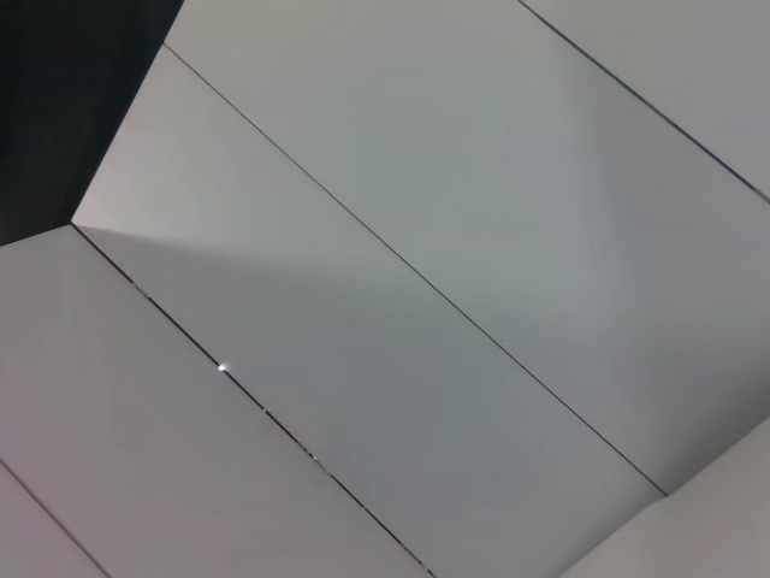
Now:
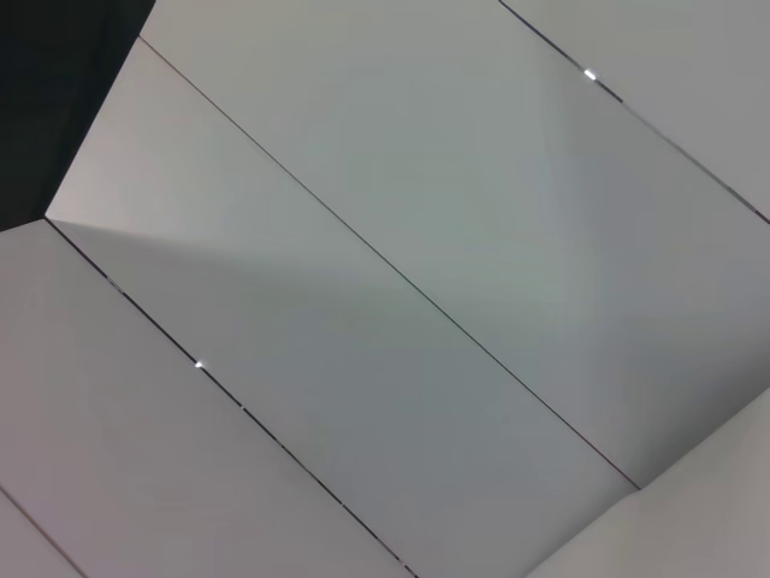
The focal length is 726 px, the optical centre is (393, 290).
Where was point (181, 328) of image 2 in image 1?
[203, 331]
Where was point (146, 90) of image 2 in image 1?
[169, 97]
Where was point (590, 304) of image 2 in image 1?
[613, 306]
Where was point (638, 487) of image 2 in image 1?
[665, 493]
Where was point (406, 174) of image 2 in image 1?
[426, 176]
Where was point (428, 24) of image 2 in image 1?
[449, 27]
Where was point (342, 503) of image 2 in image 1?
[363, 507]
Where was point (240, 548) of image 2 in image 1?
[262, 550]
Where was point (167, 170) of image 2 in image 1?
[190, 175]
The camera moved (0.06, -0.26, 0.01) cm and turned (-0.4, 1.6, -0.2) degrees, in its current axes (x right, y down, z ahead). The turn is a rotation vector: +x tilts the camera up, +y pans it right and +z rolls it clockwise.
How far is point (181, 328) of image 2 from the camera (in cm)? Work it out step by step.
Match in image 1: (203, 331)
Lens distortion: small
Corrected for the turn = (203, 331) rotated by (0.4, -1.6, 0.2) degrees = (181, 326)
Shift in y = 326 - 328 = -2 px, too small to triangulate
Estimated depth ≈ 116.3 cm
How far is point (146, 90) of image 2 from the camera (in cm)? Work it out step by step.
Match in image 1: (169, 97)
Lens distortion: small
Corrected for the turn = (169, 97) rotated by (0.4, -1.6, 0.2) degrees = (147, 89)
Shift in x = 147 - 146 = 1 px, too small to triangulate
Estimated depth ≈ 106.5 cm
